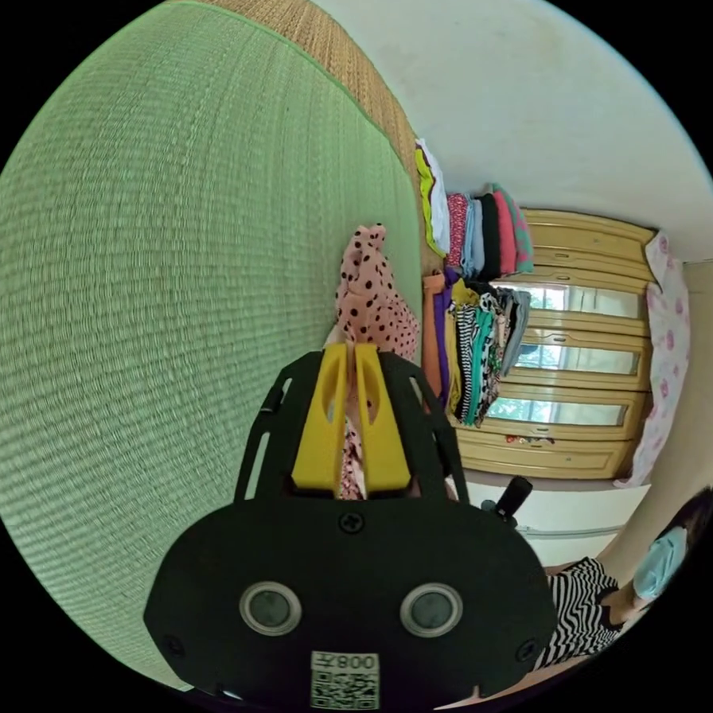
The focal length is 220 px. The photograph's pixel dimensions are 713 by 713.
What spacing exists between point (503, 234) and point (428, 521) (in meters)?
0.92

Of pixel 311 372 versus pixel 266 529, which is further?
pixel 311 372

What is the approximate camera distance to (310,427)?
3.03 inches

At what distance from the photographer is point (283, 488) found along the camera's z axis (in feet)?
0.19

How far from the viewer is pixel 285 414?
81 millimetres

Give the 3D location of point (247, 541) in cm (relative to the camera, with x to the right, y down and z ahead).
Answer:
(-2.7, 4.6, 4.0)

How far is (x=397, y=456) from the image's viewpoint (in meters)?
0.07

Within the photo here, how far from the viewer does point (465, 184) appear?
2.062ft

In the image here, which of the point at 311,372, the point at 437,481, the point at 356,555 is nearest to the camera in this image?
the point at 356,555

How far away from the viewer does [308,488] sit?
6.1 cm

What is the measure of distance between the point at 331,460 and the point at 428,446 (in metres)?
0.03

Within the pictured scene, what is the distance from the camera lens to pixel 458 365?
1.580 feet

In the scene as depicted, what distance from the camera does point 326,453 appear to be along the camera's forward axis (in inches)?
2.72

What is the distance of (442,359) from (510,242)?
0.60 meters

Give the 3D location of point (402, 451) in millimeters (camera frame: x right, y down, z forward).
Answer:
(15, 32, 70)

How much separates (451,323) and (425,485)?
1.455ft

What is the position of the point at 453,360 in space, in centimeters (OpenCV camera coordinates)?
(21.4, 1.0, 46.7)

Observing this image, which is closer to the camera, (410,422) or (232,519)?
(232,519)

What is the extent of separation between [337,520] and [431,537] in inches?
0.95

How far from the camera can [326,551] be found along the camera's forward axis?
4.1 cm

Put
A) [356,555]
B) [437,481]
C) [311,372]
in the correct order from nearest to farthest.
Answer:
[356,555]
[437,481]
[311,372]

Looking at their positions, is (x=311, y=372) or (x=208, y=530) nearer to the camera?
(x=208, y=530)
